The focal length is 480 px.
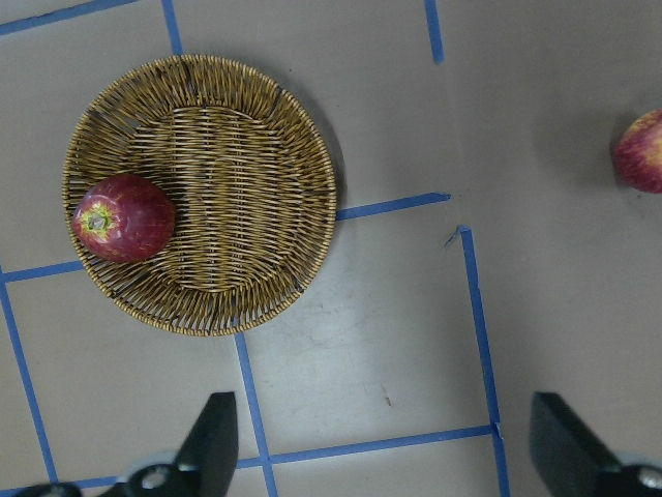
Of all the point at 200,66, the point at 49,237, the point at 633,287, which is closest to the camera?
the point at 200,66

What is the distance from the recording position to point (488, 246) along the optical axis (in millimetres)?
461

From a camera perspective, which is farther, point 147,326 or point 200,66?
point 147,326

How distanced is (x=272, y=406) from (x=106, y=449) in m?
0.19

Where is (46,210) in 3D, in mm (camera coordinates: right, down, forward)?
(-295, -37, 486)

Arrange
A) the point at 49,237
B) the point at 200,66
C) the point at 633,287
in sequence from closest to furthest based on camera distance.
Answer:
1. the point at 200,66
2. the point at 633,287
3. the point at 49,237

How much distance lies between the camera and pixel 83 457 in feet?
1.70

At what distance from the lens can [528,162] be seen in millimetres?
448

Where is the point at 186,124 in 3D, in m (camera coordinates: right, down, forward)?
(-0.144, -0.118, 0.461)

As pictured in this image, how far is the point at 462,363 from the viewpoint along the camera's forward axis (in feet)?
1.56

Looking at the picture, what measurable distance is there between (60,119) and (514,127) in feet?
1.45

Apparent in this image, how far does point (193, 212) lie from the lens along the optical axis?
47.1 cm

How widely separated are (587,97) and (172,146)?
1.287ft

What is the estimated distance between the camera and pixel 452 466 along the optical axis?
19.29 inches

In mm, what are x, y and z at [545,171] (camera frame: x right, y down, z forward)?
(197, -71, 448)

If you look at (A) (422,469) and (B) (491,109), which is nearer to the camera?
(B) (491,109)

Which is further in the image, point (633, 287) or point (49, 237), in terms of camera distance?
point (49, 237)

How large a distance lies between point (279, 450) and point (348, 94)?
1.207ft

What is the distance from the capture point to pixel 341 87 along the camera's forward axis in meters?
0.45

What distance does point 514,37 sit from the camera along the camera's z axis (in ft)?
1.43

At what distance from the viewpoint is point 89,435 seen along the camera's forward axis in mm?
514

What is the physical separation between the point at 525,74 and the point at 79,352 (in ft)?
1.72

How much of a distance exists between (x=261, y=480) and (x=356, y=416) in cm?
12.6
